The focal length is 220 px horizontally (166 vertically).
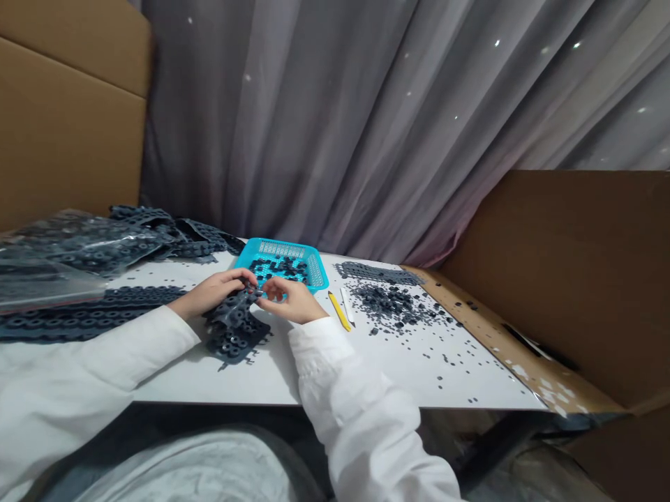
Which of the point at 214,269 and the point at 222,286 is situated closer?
the point at 222,286

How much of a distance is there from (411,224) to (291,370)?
69.9cm

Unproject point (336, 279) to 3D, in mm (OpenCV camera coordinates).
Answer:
(2, 110, 635)

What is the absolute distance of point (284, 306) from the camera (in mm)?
322

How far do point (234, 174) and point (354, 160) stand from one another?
35.0 cm

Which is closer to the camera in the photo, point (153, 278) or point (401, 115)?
point (153, 278)

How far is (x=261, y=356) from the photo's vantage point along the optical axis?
0.33m

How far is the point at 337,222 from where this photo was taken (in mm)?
737

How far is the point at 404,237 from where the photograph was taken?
2.784 ft

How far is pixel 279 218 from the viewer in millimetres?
738

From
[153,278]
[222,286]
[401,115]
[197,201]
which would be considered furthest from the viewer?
[197,201]

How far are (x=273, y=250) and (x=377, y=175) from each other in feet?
1.47

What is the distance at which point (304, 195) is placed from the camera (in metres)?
0.68

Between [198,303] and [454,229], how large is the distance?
33.28 inches

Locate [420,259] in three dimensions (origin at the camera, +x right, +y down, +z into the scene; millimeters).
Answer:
(346, 46, 907)

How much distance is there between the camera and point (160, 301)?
34.7 centimetres

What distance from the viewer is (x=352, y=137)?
0.58 m

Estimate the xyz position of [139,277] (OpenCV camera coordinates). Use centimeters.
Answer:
(-38.8, 7.0, 41.5)

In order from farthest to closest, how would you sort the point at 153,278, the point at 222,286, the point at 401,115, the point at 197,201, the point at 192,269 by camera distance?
the point at 197,201
the point at 401,115
the point at 192,269
the point at 153,278
the point at 222,286

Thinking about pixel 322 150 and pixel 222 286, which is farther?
pixel 322 150

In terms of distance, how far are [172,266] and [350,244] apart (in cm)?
55.8

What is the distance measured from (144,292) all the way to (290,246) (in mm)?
392

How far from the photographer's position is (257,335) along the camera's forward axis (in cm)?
35.9
